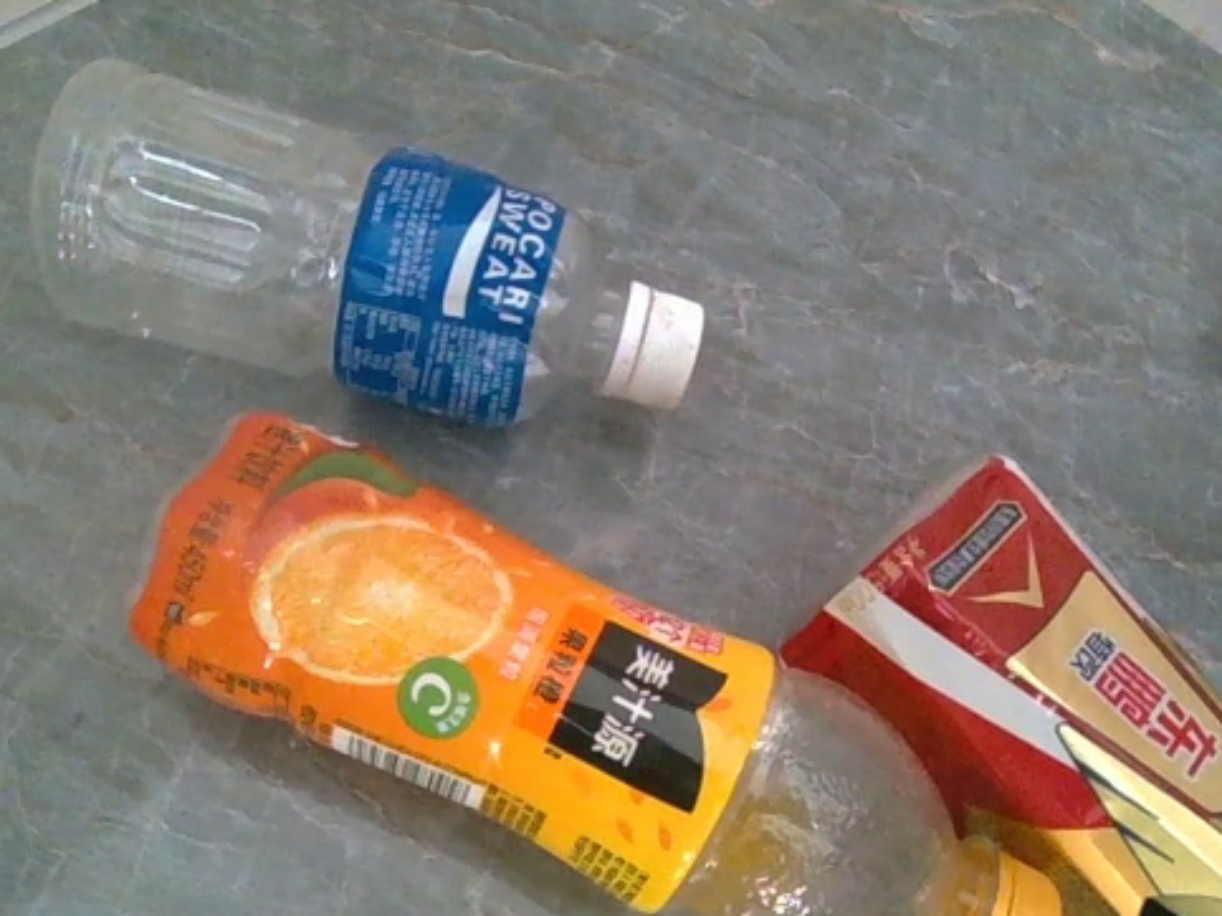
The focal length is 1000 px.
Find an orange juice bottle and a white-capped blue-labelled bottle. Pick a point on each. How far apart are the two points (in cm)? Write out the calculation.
Orange juice bottle: pixel (509, 709), depth ≈ 19.4 cm
White-capped blue-labelled bottle: pixel (383, 254), depth ≈ 23.1 cm
Offset in the image plane ≈ 10.7 cm
Depth offset = 23.1 - 19.4 = 3.7 cm
Distance = sqrt(offset in the image plane^2 + depth offset^2) = sqrt(10.7^2 + 3.7^2) = 11.3 cm
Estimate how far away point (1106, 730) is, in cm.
21.3
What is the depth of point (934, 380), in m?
0.331
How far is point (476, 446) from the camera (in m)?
0.282
